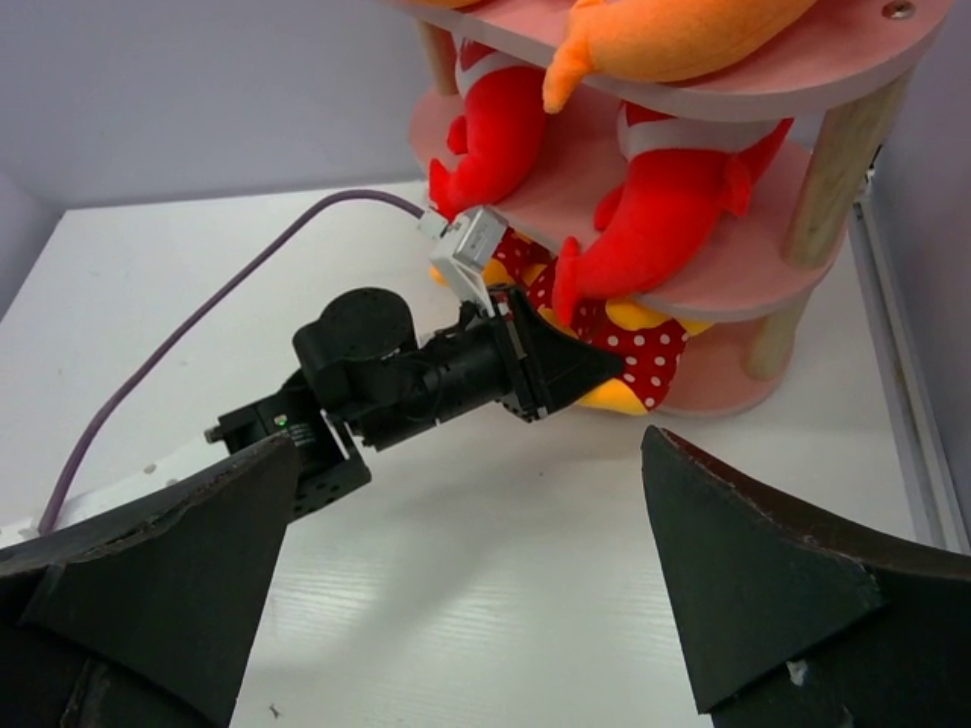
Question: Along the approach direction, how far is the yellow-orange plush at pixel [662, 41] past the fingertips? (in cm)
Answer: 17.2 cm

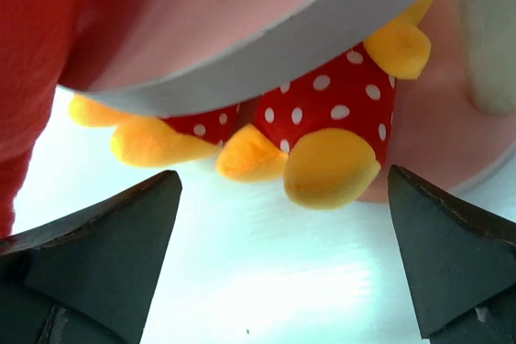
Question: Along the approach direction, how far is the small dotted toy past the fingertips? (in cm)
Answer: 2.5 cm

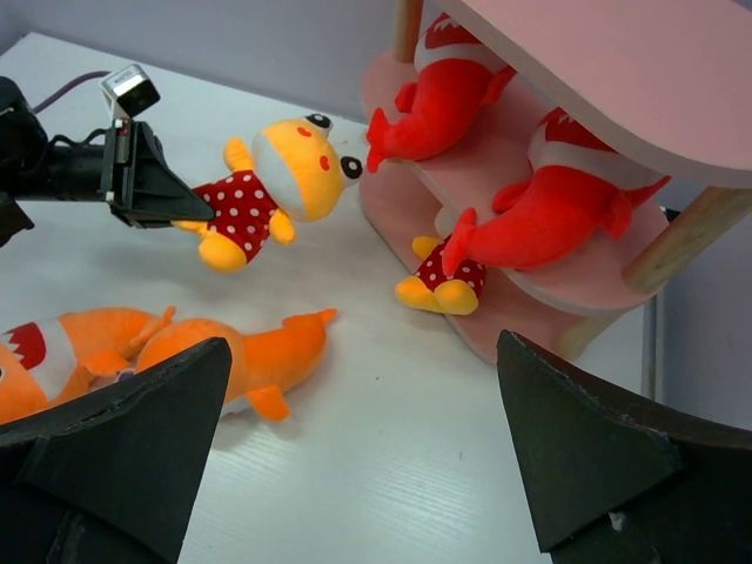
Question: Along the approach direction, how far is the orange shark at pixel [53, 358] past the fingertips? (in cm)
Answer: 15.8 cm

